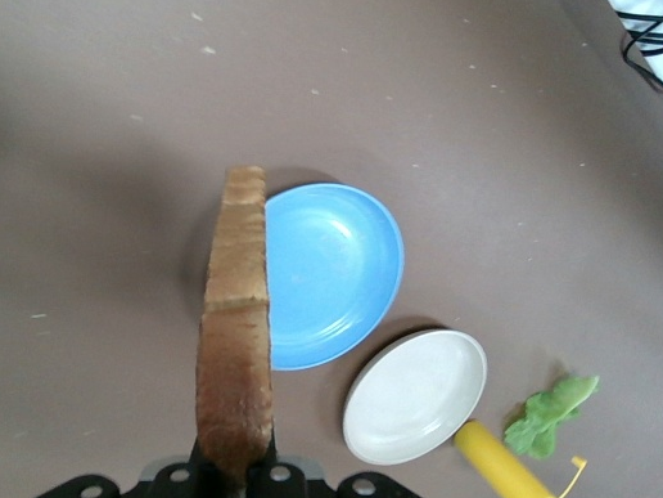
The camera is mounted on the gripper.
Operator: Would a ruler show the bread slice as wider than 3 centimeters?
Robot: Nope.
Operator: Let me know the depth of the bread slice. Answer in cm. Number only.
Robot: 11.3
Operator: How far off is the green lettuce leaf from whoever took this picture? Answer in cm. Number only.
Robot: 75.8
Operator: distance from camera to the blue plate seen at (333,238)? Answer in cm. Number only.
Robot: 48.7
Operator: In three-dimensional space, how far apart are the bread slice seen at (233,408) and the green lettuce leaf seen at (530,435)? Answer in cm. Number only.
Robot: 80.3
